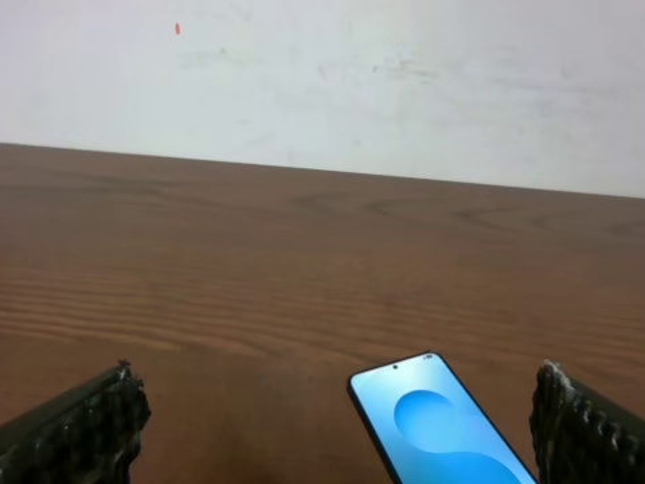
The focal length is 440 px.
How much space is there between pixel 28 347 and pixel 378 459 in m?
0.252

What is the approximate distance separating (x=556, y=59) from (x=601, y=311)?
324 mm

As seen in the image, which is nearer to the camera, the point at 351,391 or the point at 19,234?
the point at 351,391

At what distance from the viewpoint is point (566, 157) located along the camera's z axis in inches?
23.19

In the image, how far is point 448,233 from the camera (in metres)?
0.487

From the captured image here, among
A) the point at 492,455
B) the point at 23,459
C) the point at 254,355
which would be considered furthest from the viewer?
the point at 254,355

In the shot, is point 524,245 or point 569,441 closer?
point 569,441

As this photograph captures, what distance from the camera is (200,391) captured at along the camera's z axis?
11.42 inches

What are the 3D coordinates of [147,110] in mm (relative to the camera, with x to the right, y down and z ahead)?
(-230, -173, 585)

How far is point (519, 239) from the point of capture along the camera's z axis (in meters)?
0.486

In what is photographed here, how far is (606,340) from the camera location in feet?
1.159

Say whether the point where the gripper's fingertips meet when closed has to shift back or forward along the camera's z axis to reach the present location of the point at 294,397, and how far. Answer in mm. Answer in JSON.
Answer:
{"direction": "forward", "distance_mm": 195}

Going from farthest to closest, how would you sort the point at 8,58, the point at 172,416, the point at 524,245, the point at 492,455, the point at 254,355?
the point at 8,58, the point at 524,245, the point at 254,355, the point at 172,416, the point at 492,455

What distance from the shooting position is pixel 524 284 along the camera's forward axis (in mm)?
415

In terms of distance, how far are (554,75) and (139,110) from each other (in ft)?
1.767

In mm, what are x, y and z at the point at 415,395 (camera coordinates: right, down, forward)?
(62, 102, 286)

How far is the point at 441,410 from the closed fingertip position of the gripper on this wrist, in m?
0.210

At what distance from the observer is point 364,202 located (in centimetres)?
53.9

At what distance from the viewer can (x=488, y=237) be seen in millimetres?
487

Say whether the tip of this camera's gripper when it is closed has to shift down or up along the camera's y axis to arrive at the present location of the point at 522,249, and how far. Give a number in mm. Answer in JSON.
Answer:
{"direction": "up", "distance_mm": 26}

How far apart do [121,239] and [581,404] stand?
0.433 metres

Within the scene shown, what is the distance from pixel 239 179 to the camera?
1.877 ft

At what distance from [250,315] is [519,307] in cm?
23.7

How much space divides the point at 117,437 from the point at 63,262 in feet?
1.174

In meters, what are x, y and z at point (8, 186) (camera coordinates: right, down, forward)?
(-0.360, -0.064, 0.516)

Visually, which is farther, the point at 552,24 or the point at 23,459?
the point at 552,24

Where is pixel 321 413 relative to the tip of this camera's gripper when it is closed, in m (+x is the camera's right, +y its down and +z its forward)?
(-0.004, 0.077, 0.186)
